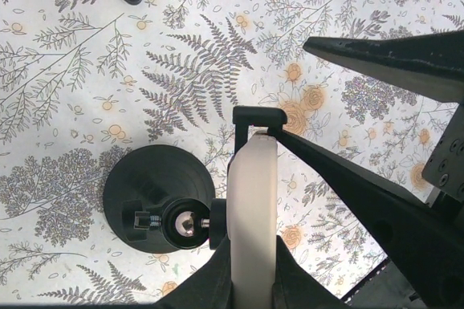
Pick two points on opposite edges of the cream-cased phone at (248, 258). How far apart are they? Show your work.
Actual size ≈ 1.2 cm
Edges: (230, 258), (275, 258)
Size in pixels = 275 − 230 = 45 px
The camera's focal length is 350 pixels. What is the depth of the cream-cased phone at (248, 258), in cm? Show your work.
Depth = focal length × actual size / size in pixels = 350 × 1.2 / 45 = 9.3 cm
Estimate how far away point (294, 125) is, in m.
0.41
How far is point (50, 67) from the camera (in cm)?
31.7
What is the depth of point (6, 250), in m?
0.32
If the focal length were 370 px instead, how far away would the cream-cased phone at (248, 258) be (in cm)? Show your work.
Depth = focal length × actual size / size in pixels = 370 × 1.2 / 45 = 9.9 cm
